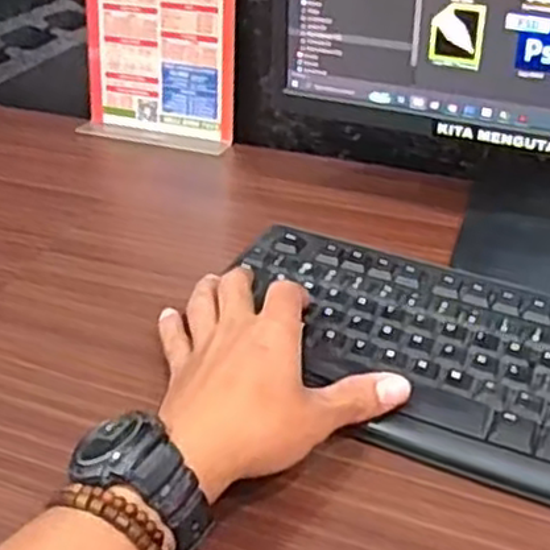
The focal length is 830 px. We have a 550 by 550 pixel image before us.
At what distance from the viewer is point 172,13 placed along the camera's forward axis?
737mm

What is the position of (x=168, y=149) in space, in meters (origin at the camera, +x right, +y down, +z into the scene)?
(-0.101, -0.119, 0.779)

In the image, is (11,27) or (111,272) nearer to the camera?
(111,272)

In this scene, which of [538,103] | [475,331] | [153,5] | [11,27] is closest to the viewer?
[475,331]

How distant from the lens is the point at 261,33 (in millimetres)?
734

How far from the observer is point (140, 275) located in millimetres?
598

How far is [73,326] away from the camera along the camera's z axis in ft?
1.804

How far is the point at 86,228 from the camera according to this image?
0.646 meters

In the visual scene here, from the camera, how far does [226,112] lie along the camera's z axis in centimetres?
75.7

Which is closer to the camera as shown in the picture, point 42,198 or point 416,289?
point 416,289

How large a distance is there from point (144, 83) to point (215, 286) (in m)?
0.344

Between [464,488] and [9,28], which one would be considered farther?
[9,28]

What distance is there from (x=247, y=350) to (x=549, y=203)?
32.4 cm

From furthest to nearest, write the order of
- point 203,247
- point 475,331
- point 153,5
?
point 153,5, point 203,247, point 475,331

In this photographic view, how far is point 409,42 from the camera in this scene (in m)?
0.574

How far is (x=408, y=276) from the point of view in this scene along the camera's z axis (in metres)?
0.557

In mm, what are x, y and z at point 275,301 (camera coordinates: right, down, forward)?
(0, 14, 474)

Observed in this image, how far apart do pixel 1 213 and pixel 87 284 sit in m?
0.131

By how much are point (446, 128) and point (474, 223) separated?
0.271 feet

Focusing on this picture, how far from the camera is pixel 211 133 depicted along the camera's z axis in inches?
30.19

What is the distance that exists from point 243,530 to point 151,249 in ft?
0.857

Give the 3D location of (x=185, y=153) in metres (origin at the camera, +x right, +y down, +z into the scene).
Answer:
(-0.084, -0.114, 0.772)

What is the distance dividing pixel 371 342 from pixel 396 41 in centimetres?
21.9
